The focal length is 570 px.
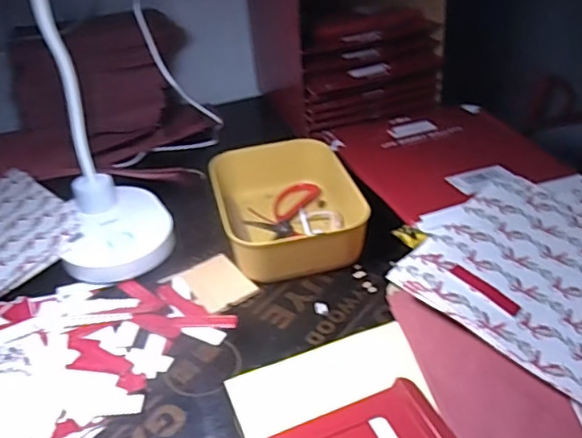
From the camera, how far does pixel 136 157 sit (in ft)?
2.594

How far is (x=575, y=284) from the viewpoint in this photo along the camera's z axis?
46.6 centimetres

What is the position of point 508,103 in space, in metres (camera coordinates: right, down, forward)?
(0.480, -0.255, 1.254)

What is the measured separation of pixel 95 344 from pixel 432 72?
0.558 meters

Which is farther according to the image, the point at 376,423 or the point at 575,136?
the point at 575,136

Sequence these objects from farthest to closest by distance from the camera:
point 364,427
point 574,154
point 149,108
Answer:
point 574,154 > point 149,108 > point 364,427

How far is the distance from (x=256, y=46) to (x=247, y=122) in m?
0.127

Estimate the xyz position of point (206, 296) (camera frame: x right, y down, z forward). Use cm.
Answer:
(-8.0, 7.4, 54.3)

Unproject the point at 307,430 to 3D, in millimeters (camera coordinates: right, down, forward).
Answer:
(12, 156, 421)

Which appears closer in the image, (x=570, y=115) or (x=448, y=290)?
(x=448, y=290)

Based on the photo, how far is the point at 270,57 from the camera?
0.958 m

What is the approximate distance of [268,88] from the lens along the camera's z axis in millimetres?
973

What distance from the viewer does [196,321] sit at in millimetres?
517

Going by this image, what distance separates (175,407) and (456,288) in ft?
0.787

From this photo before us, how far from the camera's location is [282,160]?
2.208ft

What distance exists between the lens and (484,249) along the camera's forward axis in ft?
1.610

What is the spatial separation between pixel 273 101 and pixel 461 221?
55.2 centimetres

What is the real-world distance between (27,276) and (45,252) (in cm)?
2.9

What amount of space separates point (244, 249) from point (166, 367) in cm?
12.8

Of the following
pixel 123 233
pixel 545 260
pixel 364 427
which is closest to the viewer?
pixel 364 427

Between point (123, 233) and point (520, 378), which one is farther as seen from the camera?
point (123, 233)

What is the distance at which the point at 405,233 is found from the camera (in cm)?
58.8

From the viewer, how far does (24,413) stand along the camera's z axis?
437mm
